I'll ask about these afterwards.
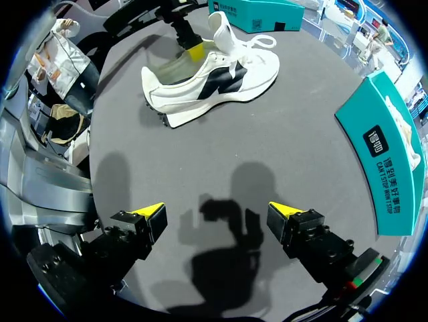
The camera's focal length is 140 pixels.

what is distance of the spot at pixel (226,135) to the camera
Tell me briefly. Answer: Somewhere near 251 millimetres.
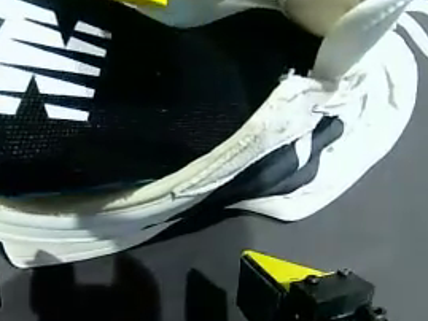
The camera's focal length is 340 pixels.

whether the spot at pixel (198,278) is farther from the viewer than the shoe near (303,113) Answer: yes
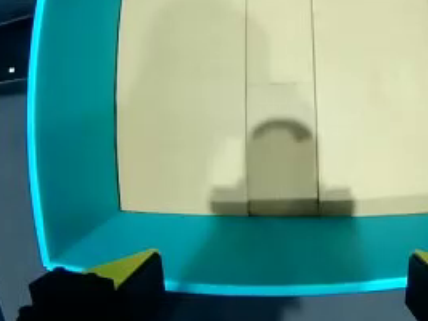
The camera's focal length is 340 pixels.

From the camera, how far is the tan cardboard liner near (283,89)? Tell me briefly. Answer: It's 319 millimetres away.
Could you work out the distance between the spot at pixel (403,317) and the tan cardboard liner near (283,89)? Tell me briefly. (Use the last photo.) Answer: approx 290 millimetres
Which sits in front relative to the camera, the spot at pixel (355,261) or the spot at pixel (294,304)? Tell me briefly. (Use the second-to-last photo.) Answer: The spot at pixel (294,304) is nearer.
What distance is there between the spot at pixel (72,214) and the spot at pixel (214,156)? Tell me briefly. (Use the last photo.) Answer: 149 millimetres or so.
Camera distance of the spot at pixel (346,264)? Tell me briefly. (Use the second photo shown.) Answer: The camera is 197 millimetres from the spot at pixel (346,264).
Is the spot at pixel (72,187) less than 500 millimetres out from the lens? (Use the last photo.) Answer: yes
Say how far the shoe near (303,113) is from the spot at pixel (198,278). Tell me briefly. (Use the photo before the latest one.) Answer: My estimate is 112 millimetres.
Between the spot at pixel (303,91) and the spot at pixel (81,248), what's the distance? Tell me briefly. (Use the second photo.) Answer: About 120 millimetres.
